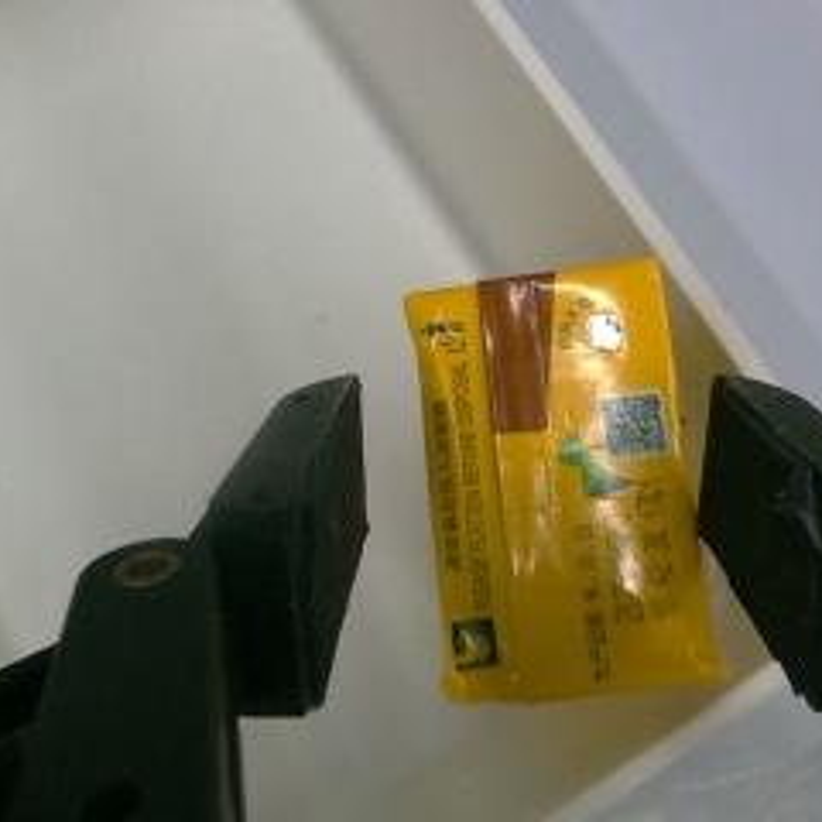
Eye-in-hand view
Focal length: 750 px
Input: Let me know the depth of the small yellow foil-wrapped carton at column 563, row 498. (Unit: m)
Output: 0.115m.
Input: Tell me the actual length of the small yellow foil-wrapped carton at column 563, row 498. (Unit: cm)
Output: 6.5cm.
